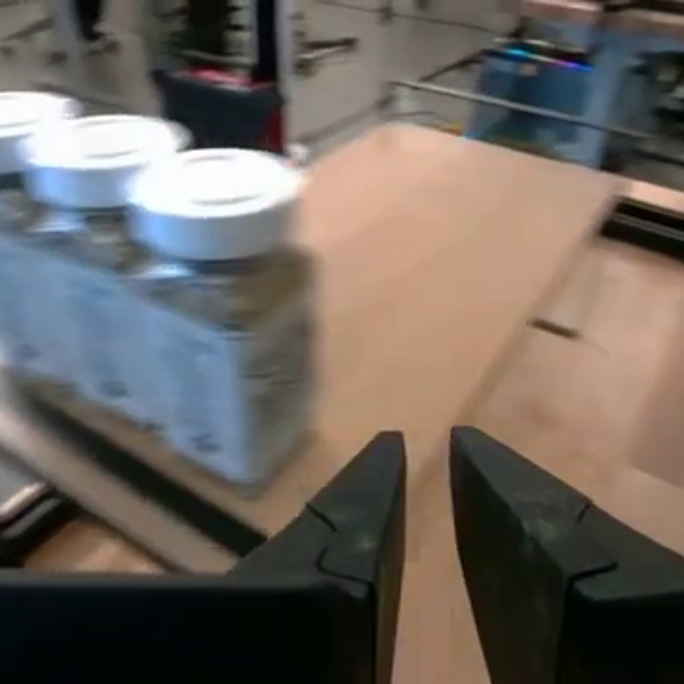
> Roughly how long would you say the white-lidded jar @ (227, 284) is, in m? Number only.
0.107
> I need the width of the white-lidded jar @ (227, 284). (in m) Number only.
0.048
